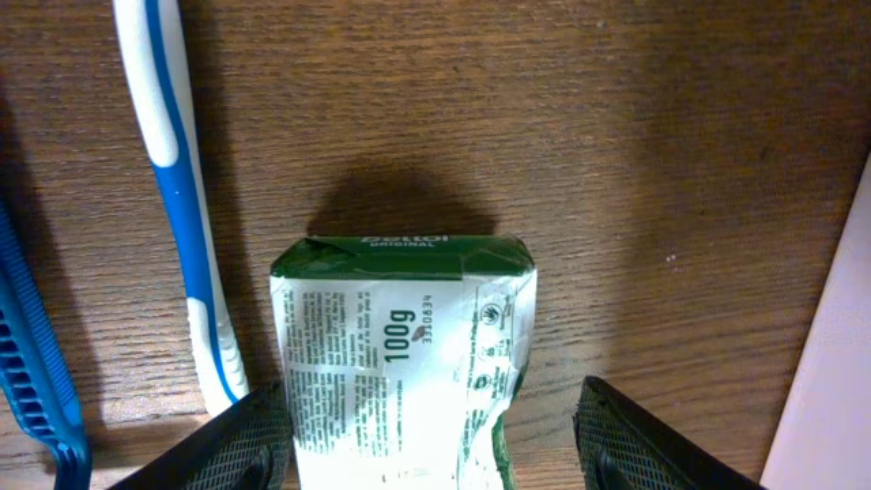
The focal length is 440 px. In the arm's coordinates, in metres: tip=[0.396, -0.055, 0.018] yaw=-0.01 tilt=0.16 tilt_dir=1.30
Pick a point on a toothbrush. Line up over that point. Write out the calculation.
Toothbrush: pixel (212, 349)
Where the gripper would land: (432, 402)
Offset right in the image ~ -0.053 m
Offset up in the image ~ 0.003 m
Image right, in the arm's axes = (cos(yaw), sin(yaw)) = (cos(-0.01), sin(-0.01)) = (1.000, -0.010)
Image up, in the arm's axes = (-sin(yaw), cos(yaw)) = (0.010, 1.000)
Move = offset right * image right + offset up * image up = -0.053 * (1.000, -0.010) + 0.003 * (0.010, 1.000) = (-0.053, 0.004) m
Target = tip + move = (0.396, -0.055) + (-0.053, 0.004) = (0.343, -0.051) m
Distance to move = sqrt((-0.053)**2 + 0.004**2) = 0.053 m
Lined up before moving (within 0.02 m)? 0.053 >= 0.02, so no
